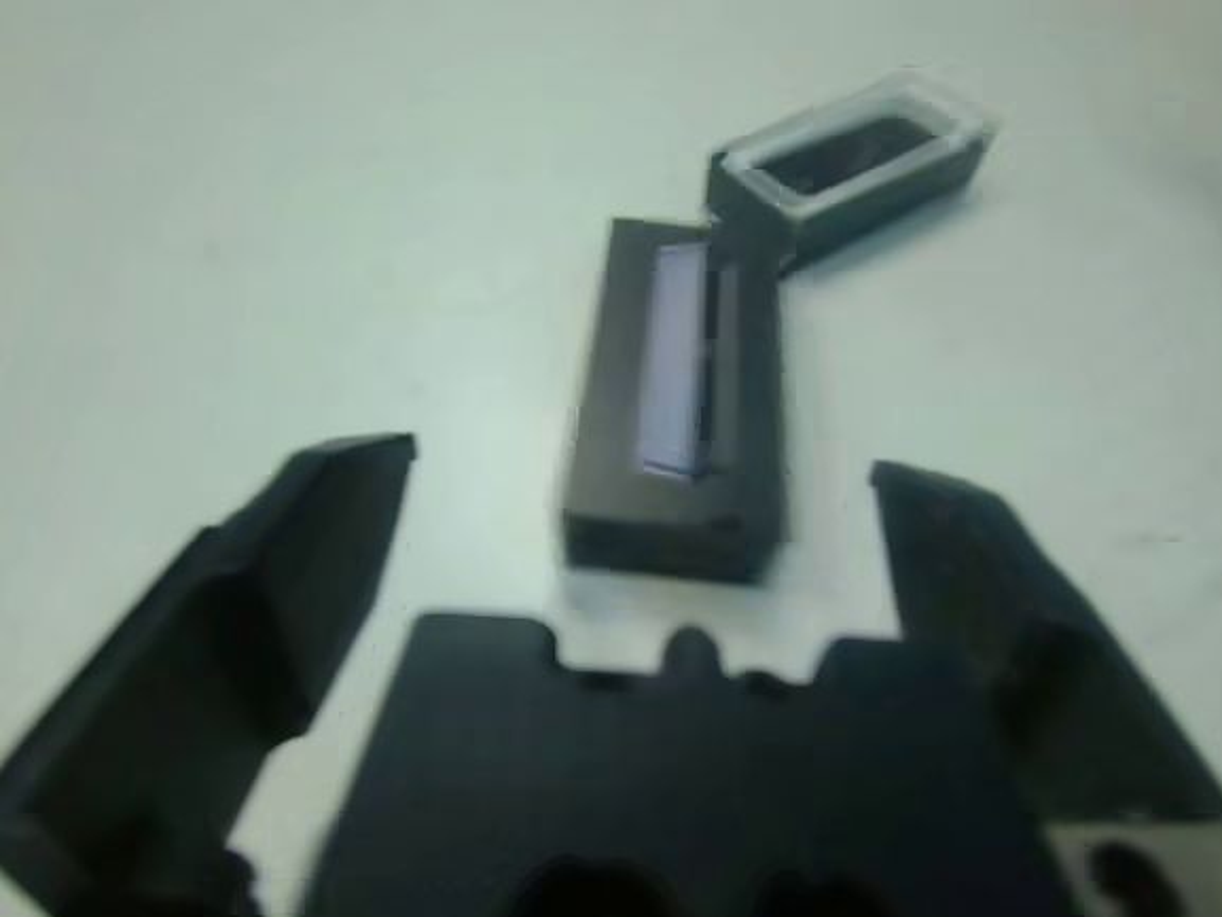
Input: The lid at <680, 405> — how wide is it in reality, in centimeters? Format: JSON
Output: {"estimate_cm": 5}
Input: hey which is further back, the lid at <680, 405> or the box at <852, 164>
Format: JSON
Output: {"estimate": "box"}
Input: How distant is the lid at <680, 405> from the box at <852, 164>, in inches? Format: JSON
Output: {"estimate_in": 5}
